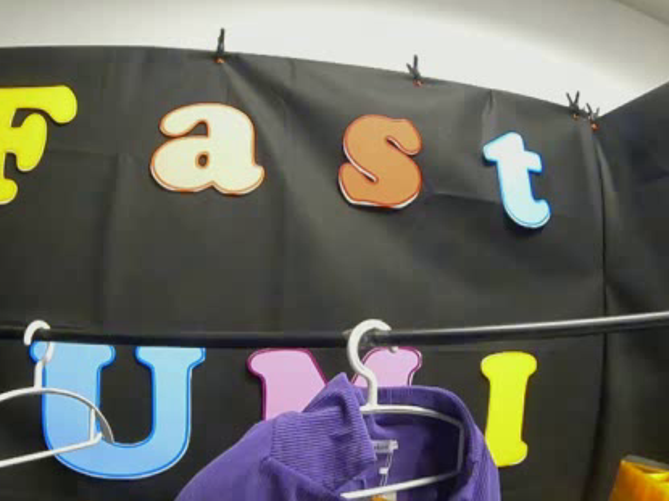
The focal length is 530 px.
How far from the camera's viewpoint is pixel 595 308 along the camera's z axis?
1198 mm

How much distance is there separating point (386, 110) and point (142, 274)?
2.412ft

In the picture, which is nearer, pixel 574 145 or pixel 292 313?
pixel 292 313

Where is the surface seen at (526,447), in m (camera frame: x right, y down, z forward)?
(0.445, 0.480, 1.018)

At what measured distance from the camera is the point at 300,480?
0.395 m

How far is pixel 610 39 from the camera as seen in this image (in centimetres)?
220.6

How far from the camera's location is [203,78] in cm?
111.4

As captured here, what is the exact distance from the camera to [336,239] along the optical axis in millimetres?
1080

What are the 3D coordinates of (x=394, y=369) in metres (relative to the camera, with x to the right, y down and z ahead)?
(0.122, 0.260, 0.977)

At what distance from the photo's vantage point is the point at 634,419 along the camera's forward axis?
1.049m

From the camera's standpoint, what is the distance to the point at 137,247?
946 mm

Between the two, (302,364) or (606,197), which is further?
(606,197)

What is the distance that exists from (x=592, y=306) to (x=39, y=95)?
1434 mm

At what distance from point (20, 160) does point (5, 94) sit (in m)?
0.208

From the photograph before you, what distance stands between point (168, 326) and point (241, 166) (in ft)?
1.335

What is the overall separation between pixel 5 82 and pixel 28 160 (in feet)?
0.847

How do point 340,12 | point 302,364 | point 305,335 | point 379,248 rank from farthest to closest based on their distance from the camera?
1. point 340,12
2. point 379,248
3. point 302,364
4. point 305,335

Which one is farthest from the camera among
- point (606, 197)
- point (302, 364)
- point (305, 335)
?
point (606, 197)

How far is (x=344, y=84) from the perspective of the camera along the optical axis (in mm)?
1234

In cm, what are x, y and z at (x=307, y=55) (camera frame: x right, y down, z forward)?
(-5.3, -57.6, 126.1)

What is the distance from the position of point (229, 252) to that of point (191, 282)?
104mm

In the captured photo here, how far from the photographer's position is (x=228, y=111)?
1099 mm

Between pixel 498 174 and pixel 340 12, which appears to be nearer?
pixel 498 174
